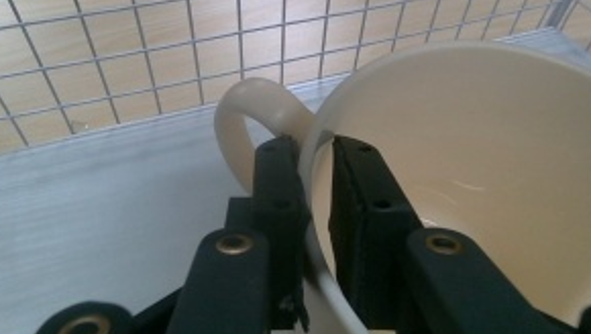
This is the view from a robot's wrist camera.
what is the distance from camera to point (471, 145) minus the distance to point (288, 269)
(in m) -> Around 0.099 meters.
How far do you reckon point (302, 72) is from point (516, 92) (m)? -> Around 0.155 meters.
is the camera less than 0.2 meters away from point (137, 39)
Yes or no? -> No.
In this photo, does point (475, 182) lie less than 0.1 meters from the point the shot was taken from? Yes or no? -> No.
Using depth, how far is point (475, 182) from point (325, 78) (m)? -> Around 0.129 meters.
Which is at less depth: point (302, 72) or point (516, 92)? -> Point (516, 92).
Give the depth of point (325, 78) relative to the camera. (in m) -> Around 0.284 meters.
